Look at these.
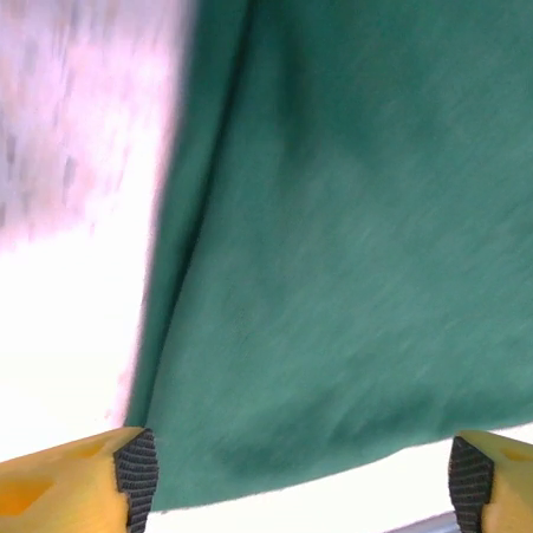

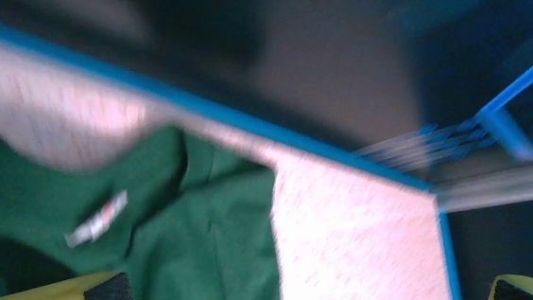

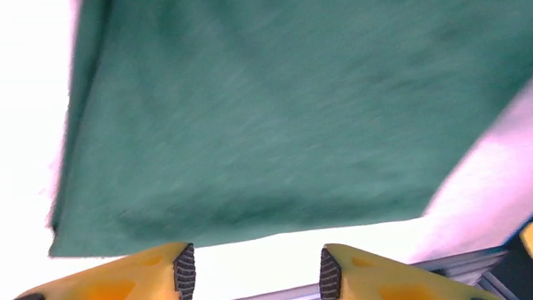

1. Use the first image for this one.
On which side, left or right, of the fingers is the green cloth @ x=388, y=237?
Right.
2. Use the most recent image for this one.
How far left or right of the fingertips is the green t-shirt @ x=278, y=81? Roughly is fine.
Right: 0.01 m.
